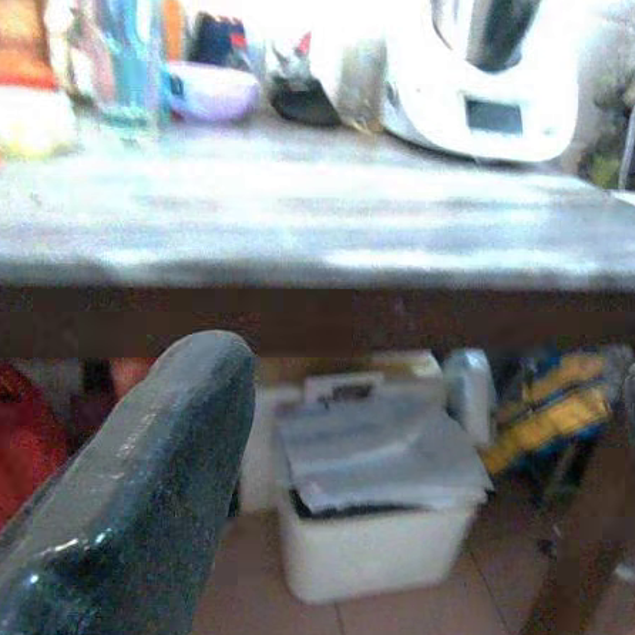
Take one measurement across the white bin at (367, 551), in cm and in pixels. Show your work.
Actual span ≈ 28.9 cm
Endpoints: (284, 545), (455, 558)
Span in the image = √((455 − 284)² + (558 − 545)²) = 171 px
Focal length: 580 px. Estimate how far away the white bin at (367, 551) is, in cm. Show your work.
Depth = focal length × actual span ÷ span in the image = 580 × 28.9 ÷ 171 = 98.0 cm
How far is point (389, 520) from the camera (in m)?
0.88
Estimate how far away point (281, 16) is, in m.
0.90
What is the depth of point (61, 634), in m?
0.05
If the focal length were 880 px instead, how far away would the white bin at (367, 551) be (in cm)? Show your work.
Depth = focal length × actual span ÷ span in the image = 880 × 28.9 ÷ 171 = 148.7 cm
